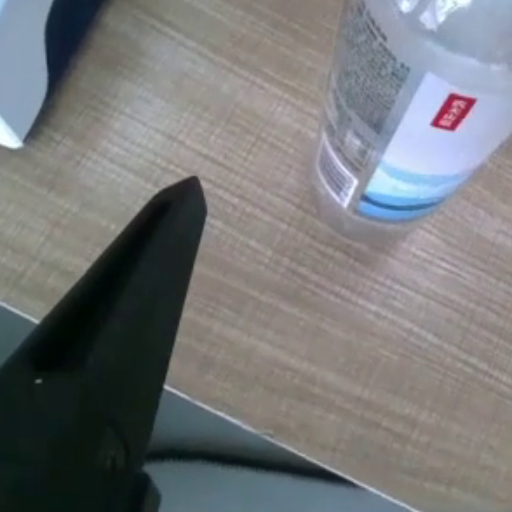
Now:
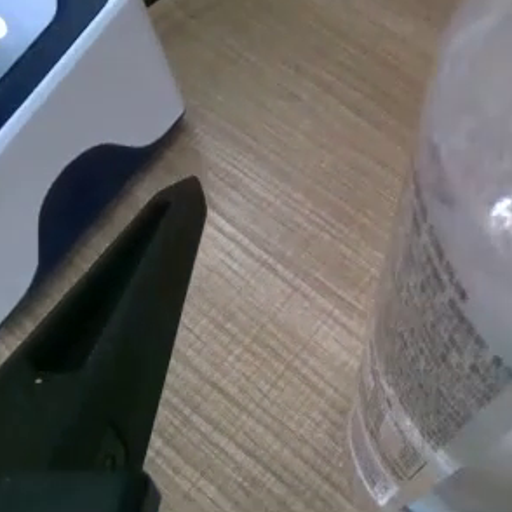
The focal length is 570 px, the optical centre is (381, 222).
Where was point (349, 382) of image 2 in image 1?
[304, 143]
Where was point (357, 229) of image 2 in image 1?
[291, 33]
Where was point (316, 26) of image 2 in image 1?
out of view
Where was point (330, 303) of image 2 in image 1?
[280, 91]
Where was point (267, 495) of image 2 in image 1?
[259, 222]
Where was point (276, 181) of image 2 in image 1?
[219, 2]
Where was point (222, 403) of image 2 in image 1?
[213, 168]
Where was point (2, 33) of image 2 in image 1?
out of view
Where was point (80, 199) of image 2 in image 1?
[68, 24]
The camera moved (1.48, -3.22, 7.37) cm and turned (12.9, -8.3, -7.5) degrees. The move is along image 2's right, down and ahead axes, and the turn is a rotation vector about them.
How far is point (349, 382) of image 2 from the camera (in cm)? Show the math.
In image 1: (304, 143)
Lens distortion: small
Corrected for the turn = (304, 143) rotated by (-12.9, 8.3, 7.5) degrees = (390, 268)
Shift in y = 268 - 382 = -114 px
Pixels from centre = 268 - 222 = 46 px
Depth = (focal length · move down - pixels from centre · move ahead) / shift = (570 · (-3.22) - 46 · 7.37) / (-114) = (-1835.4 - 339.02) / (-114) = -2174.42 / (-114) = 19.1 cm
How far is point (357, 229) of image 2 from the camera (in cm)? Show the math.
In image 1: (291, 33)
Lens distortion: small
Corrected for the turn = (291, 33) rotated by (-12.9, 8.3, 7.5) degrees = (392, 164)
Shift in y = 164 - 229 = -65 px
Pixels from centre = 164 - 222 = -58 px
Depth = (focal length · move down - pixels from centre · move ahead) / shift = (570 · (-3.22) - (-58) · 7.37) / (-65) = (-1835.4 - (-427.46)) / (-65) = -1407.94 / (-65) = 21.7 cm
